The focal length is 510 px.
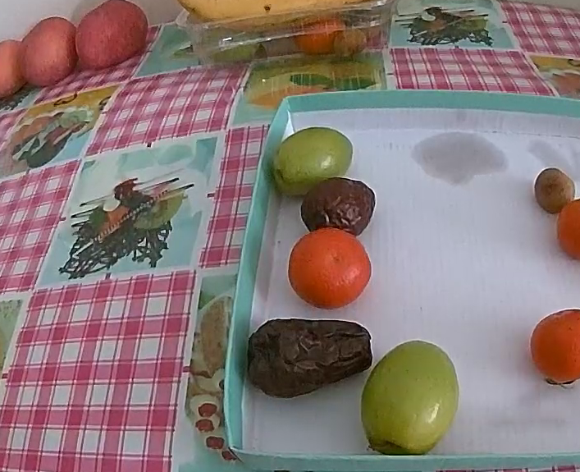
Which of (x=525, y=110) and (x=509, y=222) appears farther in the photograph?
(x=525, y=110)

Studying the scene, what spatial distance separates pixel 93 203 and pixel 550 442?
329 mm

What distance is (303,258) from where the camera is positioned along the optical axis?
0.781 ft

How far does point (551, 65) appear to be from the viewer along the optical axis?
15.42 inches

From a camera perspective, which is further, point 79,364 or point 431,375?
point 79,364

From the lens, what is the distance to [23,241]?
1.131 ft

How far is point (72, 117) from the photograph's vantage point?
0.438m

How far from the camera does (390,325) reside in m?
0.239

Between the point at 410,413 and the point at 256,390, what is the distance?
0.079m

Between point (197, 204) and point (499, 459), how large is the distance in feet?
0.781

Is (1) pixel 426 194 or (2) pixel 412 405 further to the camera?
(1) pixel 426 194

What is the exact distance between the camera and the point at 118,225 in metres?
0.331

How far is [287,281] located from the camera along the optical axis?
265 millimetres

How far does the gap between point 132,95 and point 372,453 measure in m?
0.375

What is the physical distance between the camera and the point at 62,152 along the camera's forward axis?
1.318ft

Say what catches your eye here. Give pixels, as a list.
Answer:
- clear box [288,29]

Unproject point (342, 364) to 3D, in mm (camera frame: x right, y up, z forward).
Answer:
(22, -55, 211)

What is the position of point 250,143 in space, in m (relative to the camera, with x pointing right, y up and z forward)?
(-0.029, 0.066, 0.353)
